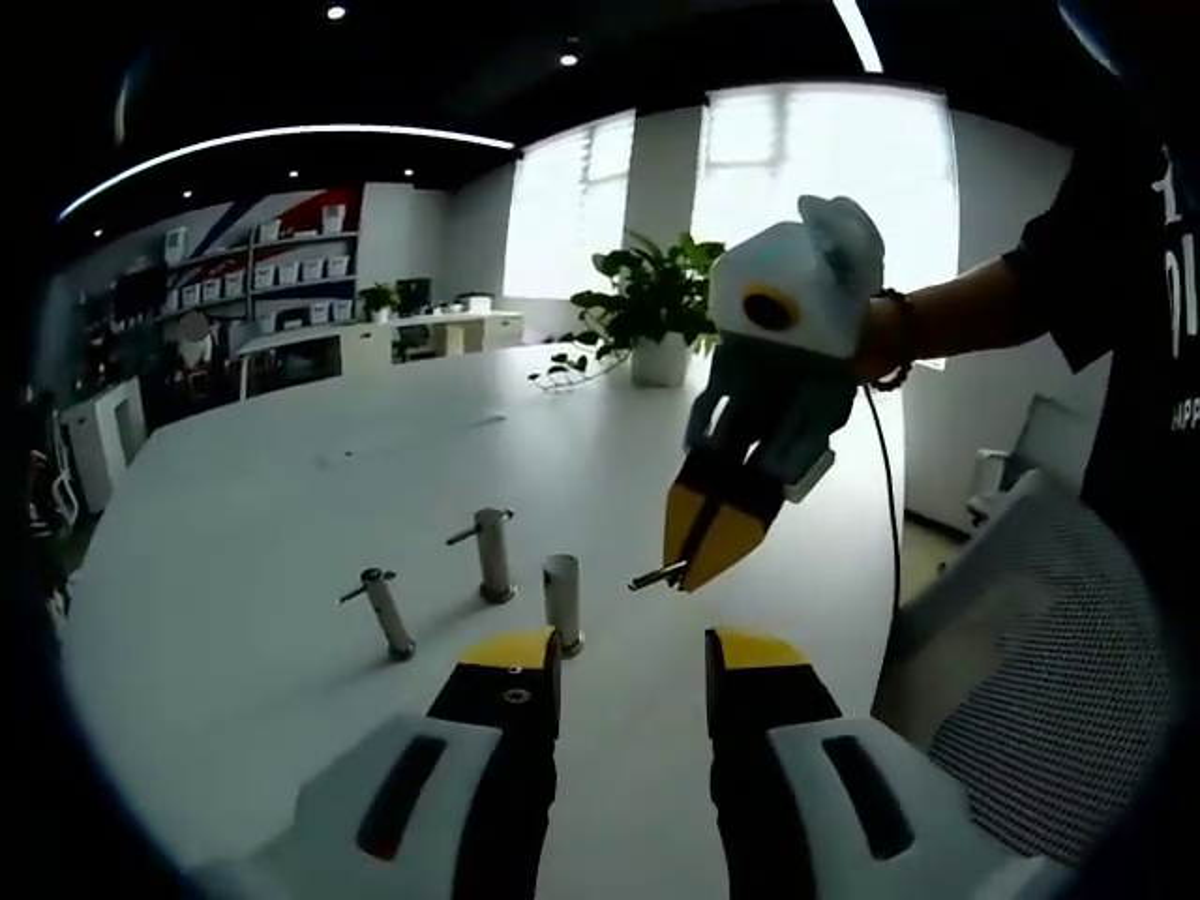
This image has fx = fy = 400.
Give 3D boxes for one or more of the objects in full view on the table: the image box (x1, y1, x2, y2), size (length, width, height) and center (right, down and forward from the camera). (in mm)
metal cylinder: [360, 568, 414, 662], [16, 7, 63], [-120, 96, 186] mm
metal cylinder: [542, 553, 583, 658], [19, 15, 65], [-22, 91, 211] mm

